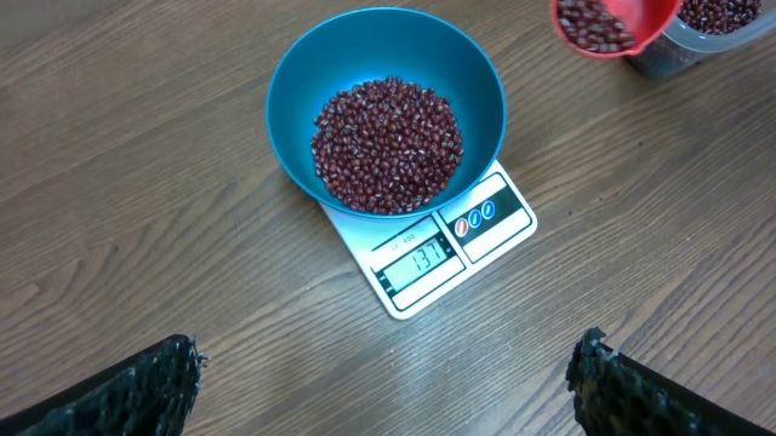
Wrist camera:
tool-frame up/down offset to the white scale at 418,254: 3.9 inches down
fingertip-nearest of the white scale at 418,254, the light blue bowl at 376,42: The white scale
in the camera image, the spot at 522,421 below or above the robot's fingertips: Below
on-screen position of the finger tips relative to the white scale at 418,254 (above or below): Below
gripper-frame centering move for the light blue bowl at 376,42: 0.4 inches to the left, 2.4 inches up
